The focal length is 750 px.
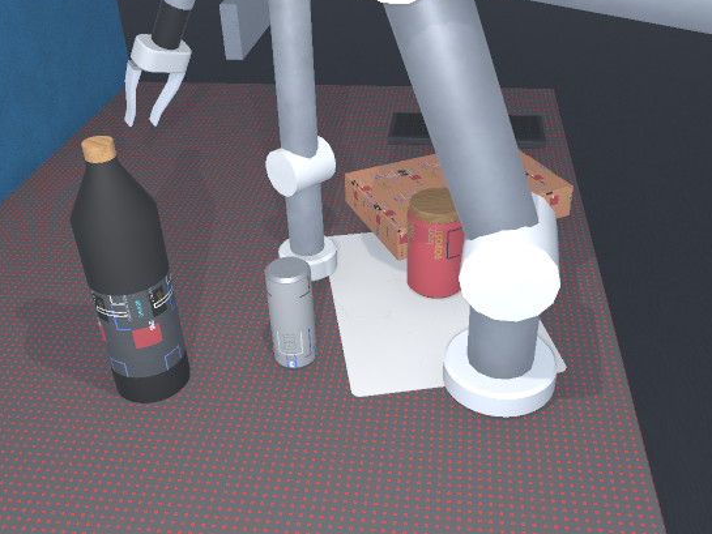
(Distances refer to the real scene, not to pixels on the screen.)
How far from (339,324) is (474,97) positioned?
413 mm

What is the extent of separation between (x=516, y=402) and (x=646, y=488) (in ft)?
0.507

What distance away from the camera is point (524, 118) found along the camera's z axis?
4.935ft

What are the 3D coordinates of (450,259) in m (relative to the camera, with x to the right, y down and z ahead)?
(0.124, -0.010, 0.993)

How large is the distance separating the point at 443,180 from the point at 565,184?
191 millimetres

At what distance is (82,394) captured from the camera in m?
0.898

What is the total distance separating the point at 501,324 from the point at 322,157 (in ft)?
1.146

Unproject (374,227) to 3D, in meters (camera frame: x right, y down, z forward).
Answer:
(0.029, -0.061, 1.172)

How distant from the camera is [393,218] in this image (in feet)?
3.646

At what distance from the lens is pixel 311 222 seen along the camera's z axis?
1.041m

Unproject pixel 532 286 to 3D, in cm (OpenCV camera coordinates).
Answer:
(17.6, 2.0, 74.9)

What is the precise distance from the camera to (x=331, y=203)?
4.169 ft

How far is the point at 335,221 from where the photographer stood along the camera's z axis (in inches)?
48.00

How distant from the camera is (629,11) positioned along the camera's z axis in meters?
0.623

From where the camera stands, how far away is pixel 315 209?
1034mm

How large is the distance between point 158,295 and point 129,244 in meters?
0.076

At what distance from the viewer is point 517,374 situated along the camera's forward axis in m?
0.843
